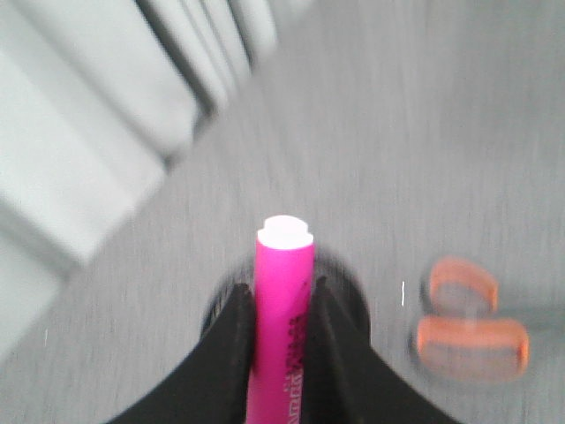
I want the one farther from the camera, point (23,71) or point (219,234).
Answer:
Point (219,234)
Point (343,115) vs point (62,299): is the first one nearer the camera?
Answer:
No
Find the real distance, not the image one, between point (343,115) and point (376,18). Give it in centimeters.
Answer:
Approximately 18.7 centimeters
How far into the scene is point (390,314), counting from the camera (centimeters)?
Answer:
Approximately 30.2 centimeters
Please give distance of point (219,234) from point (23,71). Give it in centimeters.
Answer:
Approximately 19.9 centimeters
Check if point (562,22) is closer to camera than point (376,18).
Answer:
Yes
